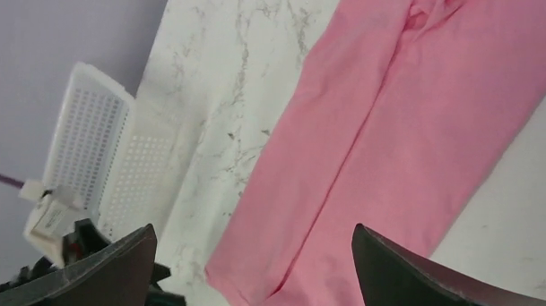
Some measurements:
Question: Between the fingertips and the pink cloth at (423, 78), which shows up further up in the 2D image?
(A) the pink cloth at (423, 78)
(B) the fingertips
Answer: (A)

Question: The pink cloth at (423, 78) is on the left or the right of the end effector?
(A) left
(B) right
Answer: (B)

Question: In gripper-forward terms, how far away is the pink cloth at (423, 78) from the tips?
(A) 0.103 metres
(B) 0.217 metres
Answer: (B)

